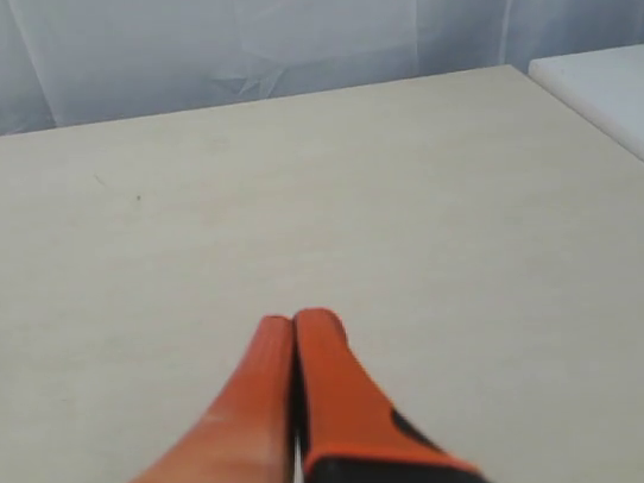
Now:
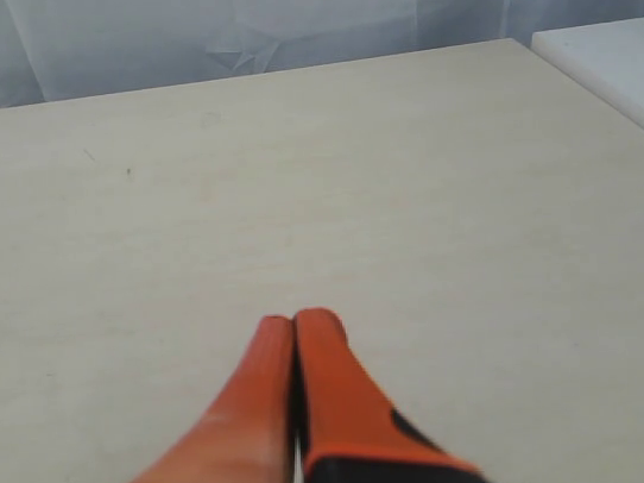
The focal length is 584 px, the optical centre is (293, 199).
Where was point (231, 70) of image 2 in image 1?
[236, 95]
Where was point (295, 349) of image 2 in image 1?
on the gripper
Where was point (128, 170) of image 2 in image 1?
[138, 197]
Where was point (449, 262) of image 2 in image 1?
[450, 290]
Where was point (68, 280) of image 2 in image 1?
[81, 307]
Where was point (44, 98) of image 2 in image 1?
[56, 123]
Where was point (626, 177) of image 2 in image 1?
[622, 206]
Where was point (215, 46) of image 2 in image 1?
[221, 73]
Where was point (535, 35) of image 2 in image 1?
[532, 62]
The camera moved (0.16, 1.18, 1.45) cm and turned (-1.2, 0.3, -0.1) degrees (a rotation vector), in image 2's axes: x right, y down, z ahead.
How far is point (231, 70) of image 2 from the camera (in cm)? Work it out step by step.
Match in image 1: (236, 95)
Lens distortion: small
With the camera's turn undone = (236, 95) rotated by (1.2, -0.3, 0.1) degrees = (233, 82)
Disparity in y = 82 - 70 = 12 px
Pixels from centre = 82 - 199 = -117 px
Depth = (focal length * move down - pixels from centre * move ahead) / disparity = (584 * 1.18 - (-117) * 1.45) / 12 = (689.12 - (-169.65)) / 12 = 858.77 / 12 = 71.6 cm
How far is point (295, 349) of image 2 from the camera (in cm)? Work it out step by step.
Match in image 1: it moves with the camera, so can't triangulate
Depth by eye ≈ 9.9 cm
